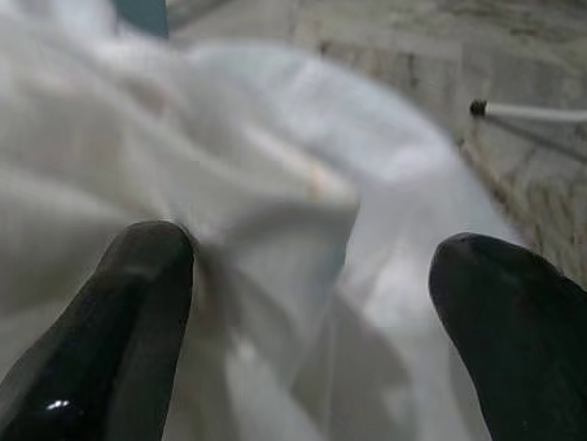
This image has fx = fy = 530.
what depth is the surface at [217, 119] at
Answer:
Roughly 10.5 cm.
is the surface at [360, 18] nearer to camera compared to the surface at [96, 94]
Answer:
No.
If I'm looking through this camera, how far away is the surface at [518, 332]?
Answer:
Roughly 7.4 cm.
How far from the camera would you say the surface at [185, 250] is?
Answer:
Roughly 8.8 cm.
